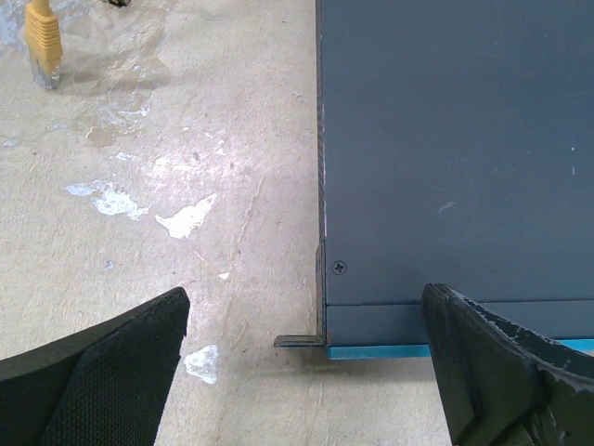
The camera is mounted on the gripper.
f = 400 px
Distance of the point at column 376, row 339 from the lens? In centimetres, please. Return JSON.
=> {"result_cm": 14.8}
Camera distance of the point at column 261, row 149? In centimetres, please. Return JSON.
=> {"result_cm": 21.3}
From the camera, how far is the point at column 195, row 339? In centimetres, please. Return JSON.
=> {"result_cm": 19.2}
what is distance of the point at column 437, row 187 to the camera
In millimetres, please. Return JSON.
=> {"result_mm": 162}
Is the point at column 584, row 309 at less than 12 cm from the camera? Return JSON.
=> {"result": false}
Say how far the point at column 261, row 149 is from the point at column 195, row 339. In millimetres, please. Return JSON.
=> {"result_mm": 100}
